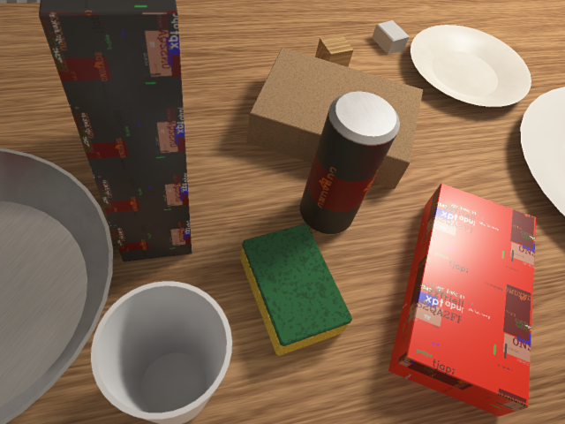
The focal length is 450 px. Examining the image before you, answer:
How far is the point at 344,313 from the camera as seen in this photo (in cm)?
35.4

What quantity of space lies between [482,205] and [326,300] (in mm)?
179

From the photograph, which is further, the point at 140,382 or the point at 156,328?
the point at 140,382

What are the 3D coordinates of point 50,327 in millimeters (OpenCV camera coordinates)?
(-178, 89, 342)

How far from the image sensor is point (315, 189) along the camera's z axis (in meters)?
0.38

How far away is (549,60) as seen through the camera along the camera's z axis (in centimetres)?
63.3

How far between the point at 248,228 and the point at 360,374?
0.16 meters

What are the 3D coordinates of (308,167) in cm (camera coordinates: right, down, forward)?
(2.7, -4.6, 47.0)

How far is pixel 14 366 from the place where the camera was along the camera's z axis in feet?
1.06

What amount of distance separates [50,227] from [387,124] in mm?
293

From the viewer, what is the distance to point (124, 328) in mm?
276

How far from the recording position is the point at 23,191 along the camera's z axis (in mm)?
390

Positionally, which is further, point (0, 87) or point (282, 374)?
point (0, 87)

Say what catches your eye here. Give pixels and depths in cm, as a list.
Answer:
- cup [161, 352]: 33.7 cm
- plate [470, 65]: 59.6 cm
- cube [335, 49]: 53.4 cm
- block [390, 37]: 57.6 cm

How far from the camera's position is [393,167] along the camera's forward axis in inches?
17.48

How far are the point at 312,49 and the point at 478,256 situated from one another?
13.16 inches

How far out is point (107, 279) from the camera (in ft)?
1.07

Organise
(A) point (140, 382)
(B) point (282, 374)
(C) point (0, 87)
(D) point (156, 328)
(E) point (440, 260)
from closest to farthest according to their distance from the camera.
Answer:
1. (D) point (156, 328)
2. (A) point (140, 382)
3. (B) point (282, 374)
4. (E) point (440, 260)
5. (C) point (0, 87)
